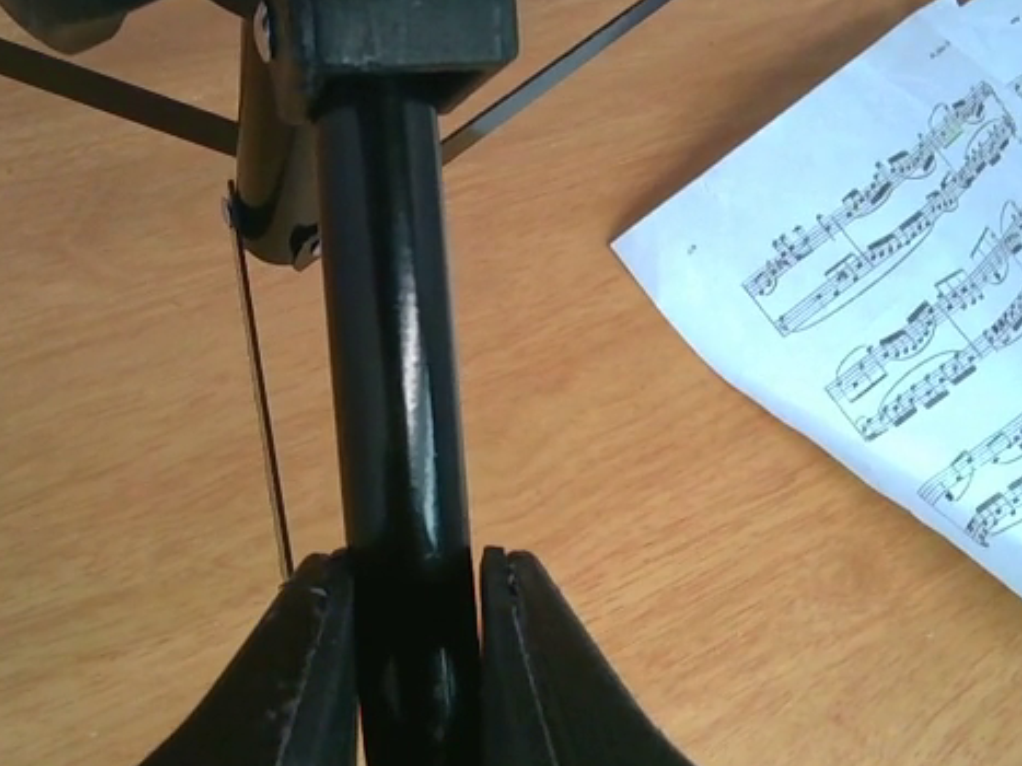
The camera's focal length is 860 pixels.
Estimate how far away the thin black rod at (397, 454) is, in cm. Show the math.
Physical size ≈ 1.2 cm
Edges: (339, 459), (462, 449)
Size in pixels = √((462 − 339)² + (459 − 449)²) = 123 px
Distance from the camera = focal length × physical size / size in pixels = 860 × 1.2 / 123 = 8.4 cm
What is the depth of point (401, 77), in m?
0.086
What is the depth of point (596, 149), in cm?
33.6
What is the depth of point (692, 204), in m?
0.310
